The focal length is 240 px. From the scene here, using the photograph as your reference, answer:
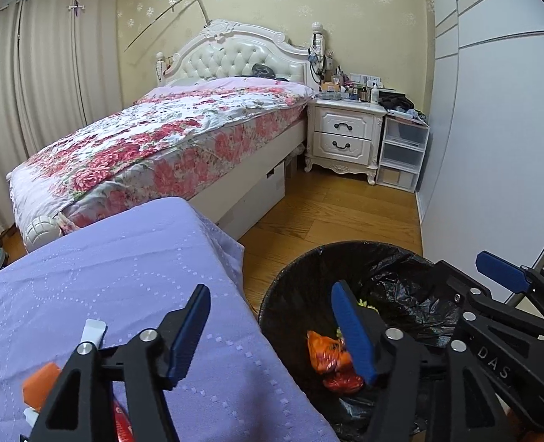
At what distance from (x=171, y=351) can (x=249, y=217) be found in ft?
3.759

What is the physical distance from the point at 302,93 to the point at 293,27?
85.8 cm

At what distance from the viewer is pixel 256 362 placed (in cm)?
13.3

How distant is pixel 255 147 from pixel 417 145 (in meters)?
1.128

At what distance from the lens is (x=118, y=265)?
0.206m

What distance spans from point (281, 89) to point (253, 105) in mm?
437

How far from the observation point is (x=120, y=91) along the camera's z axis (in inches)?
87.27

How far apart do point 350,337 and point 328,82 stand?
1.932 m

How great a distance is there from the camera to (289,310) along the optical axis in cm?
28.6

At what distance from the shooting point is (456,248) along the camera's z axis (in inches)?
24.82

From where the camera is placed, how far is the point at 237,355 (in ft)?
0.451

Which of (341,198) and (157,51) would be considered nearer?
(341,198)

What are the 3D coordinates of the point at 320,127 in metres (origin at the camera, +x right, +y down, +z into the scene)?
(0.337, -0.649, 1.519)

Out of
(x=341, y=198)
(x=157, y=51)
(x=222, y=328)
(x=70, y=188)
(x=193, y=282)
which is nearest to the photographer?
(x=222, y=328)

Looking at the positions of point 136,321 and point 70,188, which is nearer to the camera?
point 136,321

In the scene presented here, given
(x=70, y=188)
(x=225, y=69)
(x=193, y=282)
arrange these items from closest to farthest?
(x=193, y=282)
(x=70, y=188)
(x=225, y=69)

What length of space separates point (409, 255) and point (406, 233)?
1.028 metres

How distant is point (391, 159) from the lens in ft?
4.859

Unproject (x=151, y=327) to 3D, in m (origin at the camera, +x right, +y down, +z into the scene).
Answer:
(-0.093, 0.081, 0.152)

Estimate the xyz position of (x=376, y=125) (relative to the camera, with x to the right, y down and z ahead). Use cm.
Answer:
(68.4, -63.0, 135.5)

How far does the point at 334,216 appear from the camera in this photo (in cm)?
131.7

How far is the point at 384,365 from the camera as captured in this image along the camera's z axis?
0.190 feet

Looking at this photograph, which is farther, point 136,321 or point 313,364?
point 313,364
